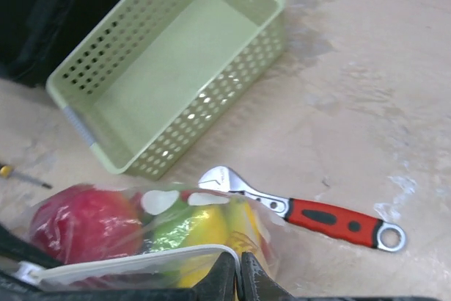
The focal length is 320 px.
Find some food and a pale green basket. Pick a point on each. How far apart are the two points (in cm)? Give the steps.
Food: pixel (84, 227), depth ≈ 20.2 cm
Pale green basket: pixel (173, 55), depth ≈ 50.2 cm
Gap in the image plane ≈ 22.7 cm
Depth gap = 50.2 - 20.2 = 30.0 cm
Distance = √(gap in the image plane² + depth gap²) = √(22.7² + 30.0²) = 37.6 cm
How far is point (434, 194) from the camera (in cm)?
35.3
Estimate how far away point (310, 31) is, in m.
0.444
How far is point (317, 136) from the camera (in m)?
0.407
